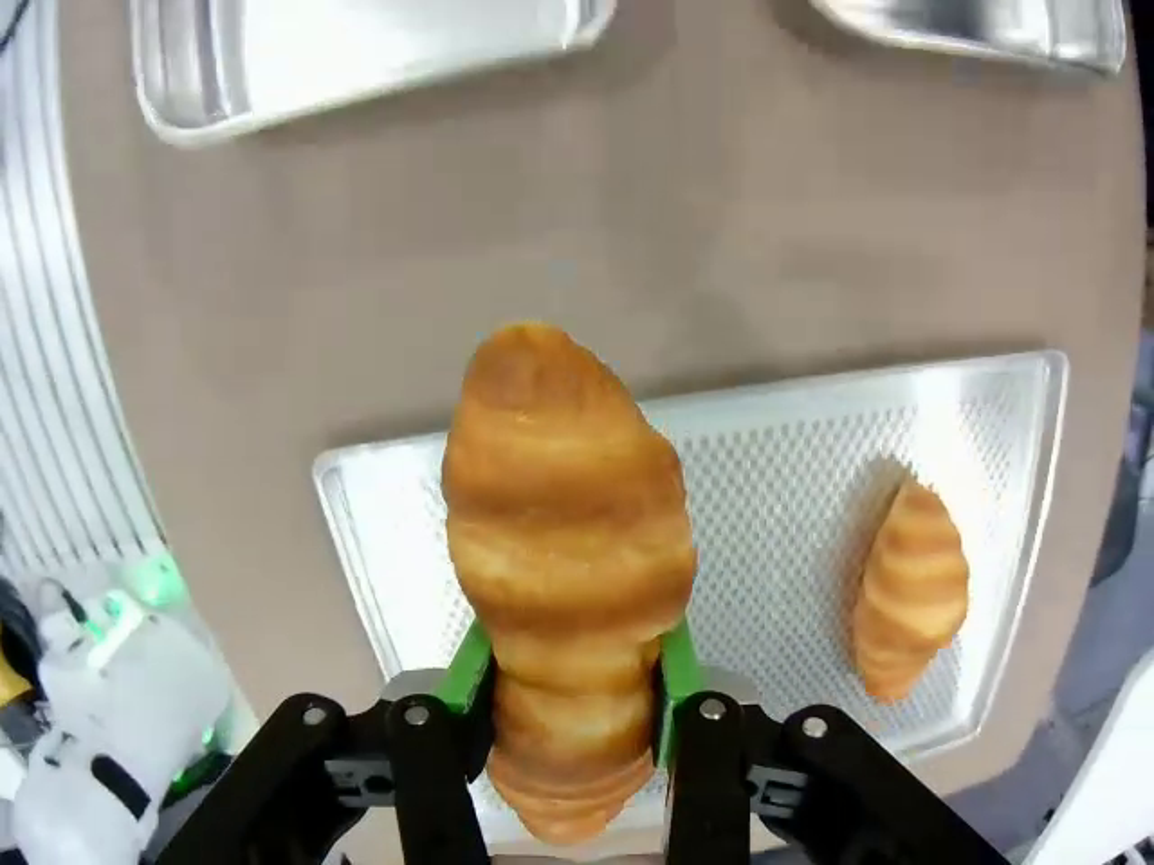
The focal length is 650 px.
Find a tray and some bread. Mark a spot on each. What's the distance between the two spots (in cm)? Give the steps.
Tray: pixel (796, 464), depth: about 31.7 cm
Bread: pixel (570, 539), depth: about 11.2 cm
Offset in the image plane: about 11.1 cm
Depth offset = 31.7 - 11.2 = 20.5 cm
Straight-line distance = sqrt(offset in the image plane^2 + depth offset^2) = sqrt(11.1^2 + 20.5^2) = 23.3 cm
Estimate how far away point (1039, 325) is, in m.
0.29
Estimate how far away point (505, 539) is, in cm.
11.3
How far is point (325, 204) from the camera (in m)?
0.26
